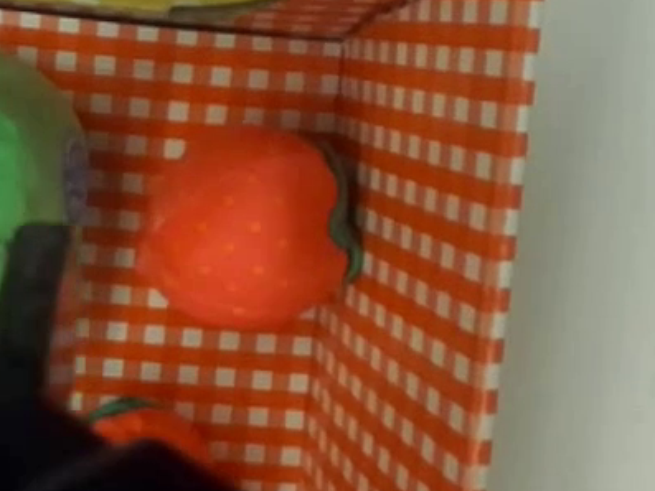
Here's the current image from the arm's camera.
Which one is closer up, point column 146, row 300 or point column 18, row 155?
=> Point column 18, row 155
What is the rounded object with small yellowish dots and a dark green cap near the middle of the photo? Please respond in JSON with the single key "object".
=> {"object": "toy strawberry"}
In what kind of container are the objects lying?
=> In a checkered box
Identify the one closer to the camera: point column 367, row 173 or point column 642, row 388.
=> Point column 367, row 173
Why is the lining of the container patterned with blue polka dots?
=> The lining is not patterned with blue polka dots; it has a red-and-white checkered pattern.
